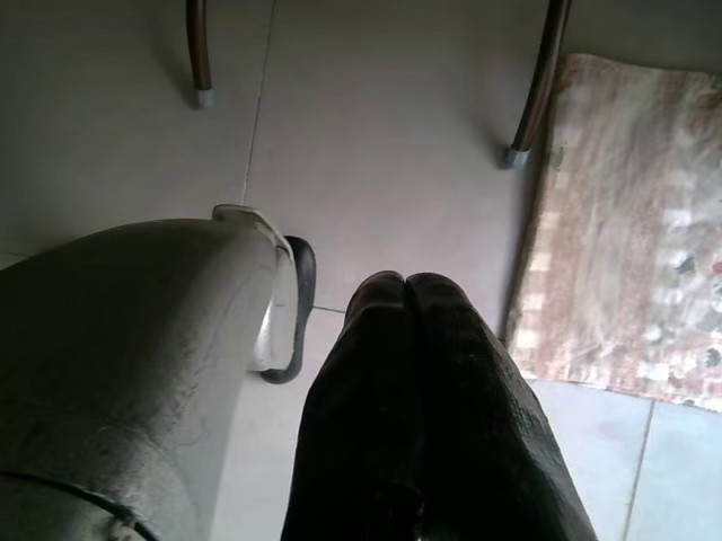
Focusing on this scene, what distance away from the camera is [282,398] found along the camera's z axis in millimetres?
632

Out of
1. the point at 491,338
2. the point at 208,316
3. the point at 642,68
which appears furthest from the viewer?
the point at 642,68

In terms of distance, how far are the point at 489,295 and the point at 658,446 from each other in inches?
12.49

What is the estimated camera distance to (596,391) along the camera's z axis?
62.8cm

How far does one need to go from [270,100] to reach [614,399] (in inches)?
24.42

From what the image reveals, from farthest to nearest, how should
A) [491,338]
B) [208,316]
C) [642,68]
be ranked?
1. [642,68]
2. [208,316]
3. [491,338]

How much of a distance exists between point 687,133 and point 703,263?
17.2 cm

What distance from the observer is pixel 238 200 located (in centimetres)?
61.6

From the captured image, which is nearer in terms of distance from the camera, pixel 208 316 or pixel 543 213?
pixel 208 316

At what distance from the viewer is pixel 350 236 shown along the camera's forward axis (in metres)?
0.615

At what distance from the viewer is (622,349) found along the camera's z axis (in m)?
0.620

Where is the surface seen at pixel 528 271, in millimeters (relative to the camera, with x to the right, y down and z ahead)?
(219, 9, 607)

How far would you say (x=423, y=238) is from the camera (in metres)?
0.616

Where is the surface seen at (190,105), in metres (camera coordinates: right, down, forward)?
(-0.233, -0.214, 0.610)

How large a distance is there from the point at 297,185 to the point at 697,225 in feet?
1.747

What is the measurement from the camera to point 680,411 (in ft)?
2.053

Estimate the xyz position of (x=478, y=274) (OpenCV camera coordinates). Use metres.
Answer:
(0.156, 0.014, 0.620)

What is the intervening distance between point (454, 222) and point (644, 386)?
345mm

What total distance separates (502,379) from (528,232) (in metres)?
0.585

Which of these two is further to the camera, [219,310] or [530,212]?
[530,212]

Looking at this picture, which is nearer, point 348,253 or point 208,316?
point 208,316

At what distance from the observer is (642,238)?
1.987 ft

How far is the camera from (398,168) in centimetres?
60.9
